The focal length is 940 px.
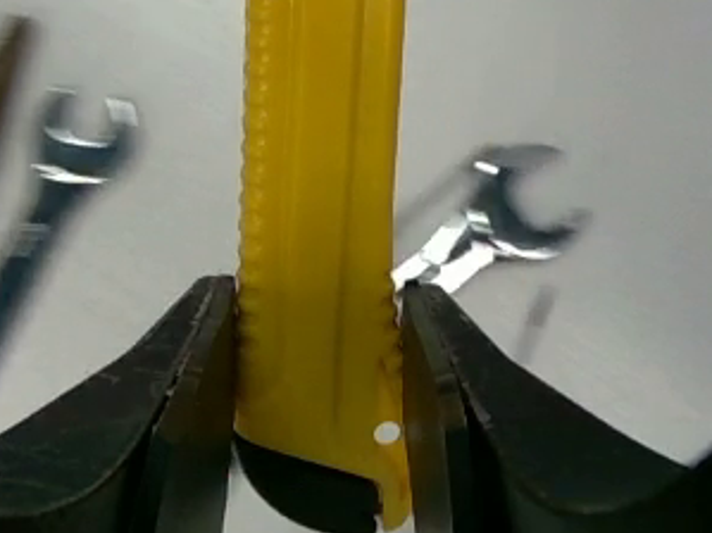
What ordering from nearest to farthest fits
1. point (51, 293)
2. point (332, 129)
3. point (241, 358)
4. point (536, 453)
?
point (536, 453), point (241, 358), point (332, 129), point (51, 293)

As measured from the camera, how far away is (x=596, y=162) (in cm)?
31.3

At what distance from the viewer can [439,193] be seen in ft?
1.019

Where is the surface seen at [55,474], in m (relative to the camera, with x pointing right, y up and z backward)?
(-0.024, -0.016, -0.075)

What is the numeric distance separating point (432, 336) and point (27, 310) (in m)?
0.223

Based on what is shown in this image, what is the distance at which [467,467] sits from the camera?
0.077 metres

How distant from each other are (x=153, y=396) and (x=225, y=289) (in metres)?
0.041

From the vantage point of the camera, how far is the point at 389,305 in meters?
0.138

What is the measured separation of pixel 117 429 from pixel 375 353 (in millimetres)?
56

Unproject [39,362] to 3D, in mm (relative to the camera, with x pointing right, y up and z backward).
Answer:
(-103, -31, -305)

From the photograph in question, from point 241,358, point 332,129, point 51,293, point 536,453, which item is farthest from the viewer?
point 51,293

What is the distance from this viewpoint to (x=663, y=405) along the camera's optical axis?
31.5 cm

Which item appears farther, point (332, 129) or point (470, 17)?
point (470, 17)

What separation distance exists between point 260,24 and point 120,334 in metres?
0.199

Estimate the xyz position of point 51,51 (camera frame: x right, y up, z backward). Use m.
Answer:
(-0.102, 0.072, -0.304)

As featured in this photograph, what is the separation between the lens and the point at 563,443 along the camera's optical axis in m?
0.084

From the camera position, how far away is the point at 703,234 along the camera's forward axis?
0.315 metres

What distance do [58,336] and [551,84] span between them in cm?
18.3

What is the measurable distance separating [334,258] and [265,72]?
28mm

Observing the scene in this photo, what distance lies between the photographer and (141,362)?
0.340 feet

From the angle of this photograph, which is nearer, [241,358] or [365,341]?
[241,358]

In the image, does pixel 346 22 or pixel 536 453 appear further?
pixel 346 22

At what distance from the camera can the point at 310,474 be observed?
141mm
